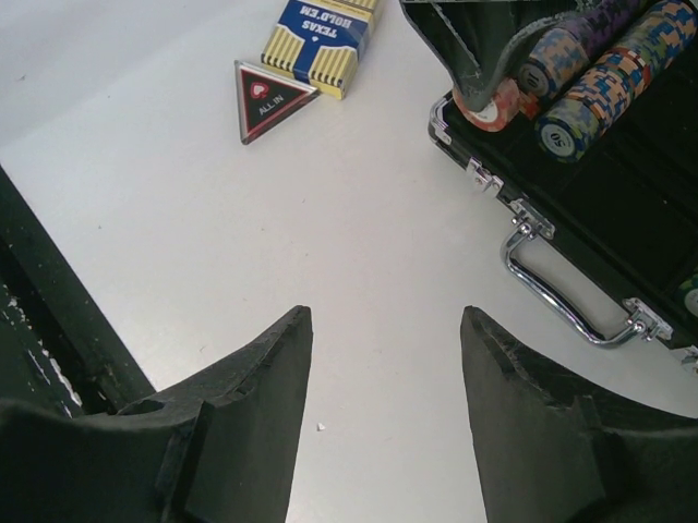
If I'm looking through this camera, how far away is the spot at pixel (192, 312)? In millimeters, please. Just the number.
336

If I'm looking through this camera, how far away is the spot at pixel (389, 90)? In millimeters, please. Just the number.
366

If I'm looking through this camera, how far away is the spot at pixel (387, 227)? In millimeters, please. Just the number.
341

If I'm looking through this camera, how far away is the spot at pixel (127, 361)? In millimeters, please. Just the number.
334

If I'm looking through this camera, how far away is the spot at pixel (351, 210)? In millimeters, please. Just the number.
346

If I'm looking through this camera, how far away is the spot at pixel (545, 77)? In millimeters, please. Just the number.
316

